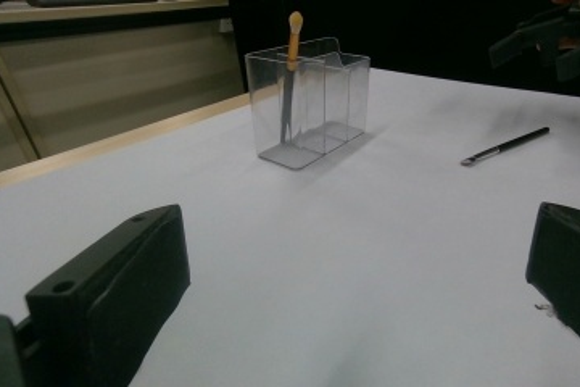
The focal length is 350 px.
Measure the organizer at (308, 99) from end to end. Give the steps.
Actual size ≈ 12.5 cm
Endpoints: (305, 43), (318, 158)
Apparent size = √((318 − 305)² + (158 − 43)²) = 116 px
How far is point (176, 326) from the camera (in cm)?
19.0
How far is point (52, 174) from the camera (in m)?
0.33
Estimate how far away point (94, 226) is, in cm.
26.6
